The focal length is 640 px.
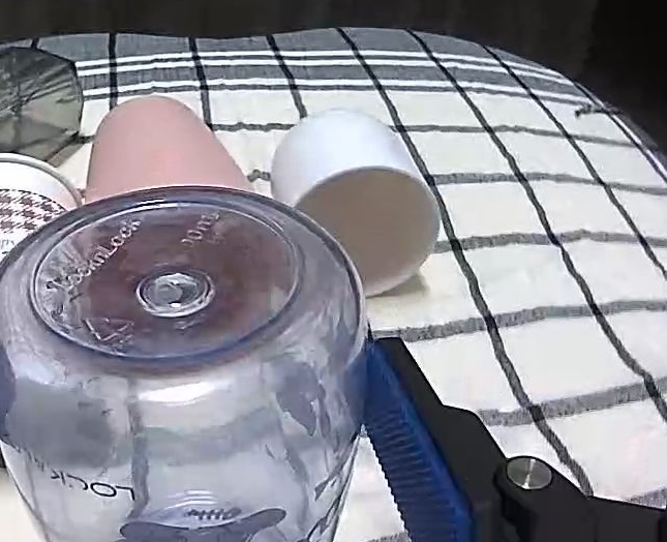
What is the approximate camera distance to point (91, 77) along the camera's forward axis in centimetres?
40.8

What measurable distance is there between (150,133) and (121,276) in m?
0.164

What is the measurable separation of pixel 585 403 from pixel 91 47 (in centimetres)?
42.1

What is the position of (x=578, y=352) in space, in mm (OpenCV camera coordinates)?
(112, 39, 273)

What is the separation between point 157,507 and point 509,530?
5.0cm

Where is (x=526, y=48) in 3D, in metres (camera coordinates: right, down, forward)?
(0.335, -0.350, 0.980)

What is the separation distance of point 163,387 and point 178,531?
0.026m

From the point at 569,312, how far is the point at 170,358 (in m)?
0.246

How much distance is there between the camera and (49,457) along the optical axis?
0.088m

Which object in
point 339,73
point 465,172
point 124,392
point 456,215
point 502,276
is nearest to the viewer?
point 124,392

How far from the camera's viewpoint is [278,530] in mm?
99

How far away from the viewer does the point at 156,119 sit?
0.854 feet

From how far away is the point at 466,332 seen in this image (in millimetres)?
277

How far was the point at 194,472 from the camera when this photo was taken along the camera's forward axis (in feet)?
0.287

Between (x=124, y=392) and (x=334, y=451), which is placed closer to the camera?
(x=124, y=392)

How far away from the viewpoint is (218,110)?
39.1 centimetres

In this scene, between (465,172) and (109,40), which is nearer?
(465,172)

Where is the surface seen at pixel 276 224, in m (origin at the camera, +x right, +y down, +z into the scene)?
(-0.010, -0.008, 0.112)

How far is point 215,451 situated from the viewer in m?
0.087

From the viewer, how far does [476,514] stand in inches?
3.05

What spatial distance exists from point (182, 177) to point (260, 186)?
4.74 inches

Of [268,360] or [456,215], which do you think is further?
[456,215]

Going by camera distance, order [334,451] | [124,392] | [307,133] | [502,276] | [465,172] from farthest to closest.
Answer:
[465,172]
[502,276]
[307,133]
[334,451]
[124,392]
